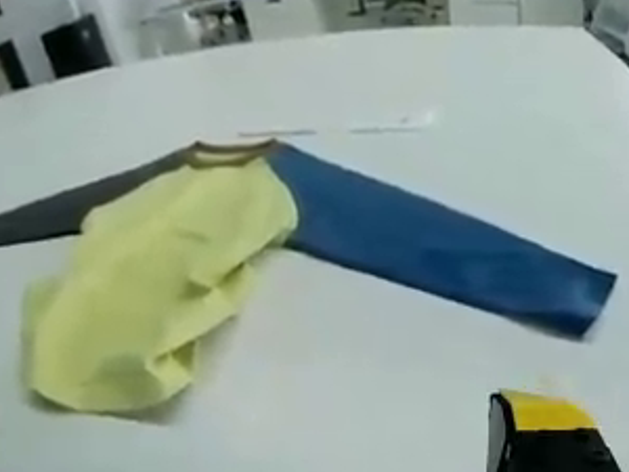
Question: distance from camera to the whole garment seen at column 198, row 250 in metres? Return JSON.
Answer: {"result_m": 0.44}

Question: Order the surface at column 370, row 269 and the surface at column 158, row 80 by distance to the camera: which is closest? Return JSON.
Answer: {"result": "surface at column 370, row 269"}

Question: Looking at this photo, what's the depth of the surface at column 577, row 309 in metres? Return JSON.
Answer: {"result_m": 0.31}

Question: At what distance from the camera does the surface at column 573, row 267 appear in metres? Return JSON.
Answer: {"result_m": 0.35}

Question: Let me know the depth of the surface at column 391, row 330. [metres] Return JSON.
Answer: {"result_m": 0.34}

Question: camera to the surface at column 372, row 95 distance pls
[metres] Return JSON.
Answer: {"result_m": 0.72}

